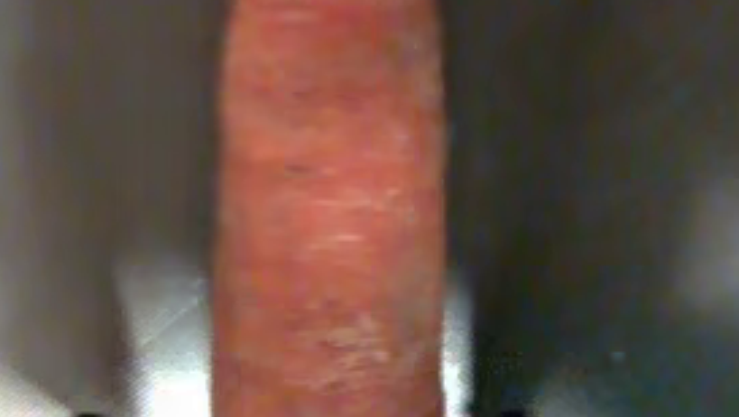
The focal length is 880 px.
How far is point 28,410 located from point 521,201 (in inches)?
2.37

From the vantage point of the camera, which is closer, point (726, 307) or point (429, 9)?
point (429, 9)

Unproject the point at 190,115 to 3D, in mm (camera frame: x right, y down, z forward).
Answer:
(-18, -9, 87)

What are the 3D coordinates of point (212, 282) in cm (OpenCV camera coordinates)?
(-1.5, 0.7, 8.1)

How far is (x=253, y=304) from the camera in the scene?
0.250ft

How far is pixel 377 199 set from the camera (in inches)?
2.86

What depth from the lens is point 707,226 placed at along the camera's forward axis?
96 millimetres

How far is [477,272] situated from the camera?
0.096 m

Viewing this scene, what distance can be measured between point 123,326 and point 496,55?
49mm

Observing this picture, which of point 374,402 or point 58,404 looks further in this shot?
point 58,404

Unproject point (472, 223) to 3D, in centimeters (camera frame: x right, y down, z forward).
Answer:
(1.0, 0.1, 9.4)

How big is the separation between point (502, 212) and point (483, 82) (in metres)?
0.014

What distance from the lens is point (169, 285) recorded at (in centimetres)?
9.5

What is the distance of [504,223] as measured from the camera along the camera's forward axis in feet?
0.309

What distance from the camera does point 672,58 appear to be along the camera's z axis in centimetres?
8.8

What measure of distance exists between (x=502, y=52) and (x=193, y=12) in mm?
30

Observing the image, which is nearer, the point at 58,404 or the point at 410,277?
the point at 410,277

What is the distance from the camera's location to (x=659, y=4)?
8.6 cm

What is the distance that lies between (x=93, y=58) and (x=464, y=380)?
53 mm

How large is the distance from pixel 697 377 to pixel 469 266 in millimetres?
29

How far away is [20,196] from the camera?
9.0cm
